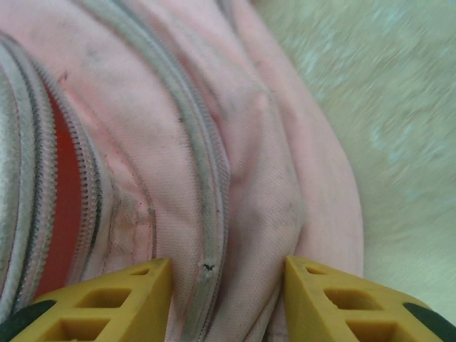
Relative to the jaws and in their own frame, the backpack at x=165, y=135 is 2.2 centimetres to the left, 4.3 centimetres up and 2.0 centimetres forward.
